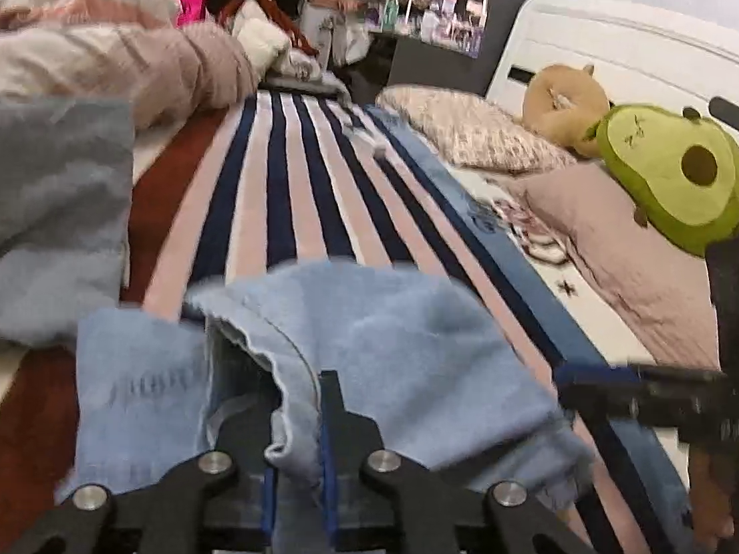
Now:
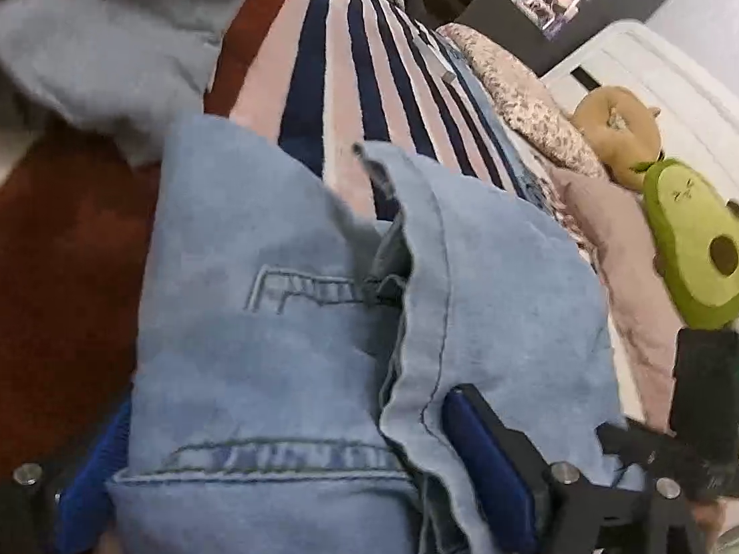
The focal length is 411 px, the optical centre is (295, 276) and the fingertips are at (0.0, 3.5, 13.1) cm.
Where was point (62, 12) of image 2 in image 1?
[10, 274]
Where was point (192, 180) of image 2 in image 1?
[87, 361]
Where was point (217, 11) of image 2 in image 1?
[111, 227]
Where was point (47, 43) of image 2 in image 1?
[7, 301]
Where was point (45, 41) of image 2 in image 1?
[6, 300]
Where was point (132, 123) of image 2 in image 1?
[65, 335]
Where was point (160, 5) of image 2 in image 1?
[72, 241]
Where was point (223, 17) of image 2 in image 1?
[117, 230]
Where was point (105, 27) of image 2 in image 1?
[39, 274]
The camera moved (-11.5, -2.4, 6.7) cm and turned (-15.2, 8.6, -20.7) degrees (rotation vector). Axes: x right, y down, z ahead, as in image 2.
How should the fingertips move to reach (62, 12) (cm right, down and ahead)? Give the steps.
In image 1: (10, 274)
Lens distortion: too large to triangulate
Depth ≈ 12.6 cm
Right of the camera ≈ -9.8 cm
Down from the camera ≈ -11.1 cm
From the fingertips = (right, down, depth) - fingertips = (-9.8, -11.1, 12.6) - (0.0, 3.5, 13.1) = (-9.8, -14.6, -0.5) cm
Between the fingers? no
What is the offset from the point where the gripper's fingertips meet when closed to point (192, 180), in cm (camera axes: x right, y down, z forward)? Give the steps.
In image 1: (87, 361)
Lens distortion: too large to triangulate
Depth ≈ 11.5 cm
Right of the camera ≈ -3.0 cm
Down from the camera ≈ -2.8 cm
From the fingertips = (right, down, depth) - fingertips = (-3.0, -2.8, 11.5) - (0.0, 3.5, 13.1) = (-3.0, -6.3, -1.6) cm
Between the fingers? no
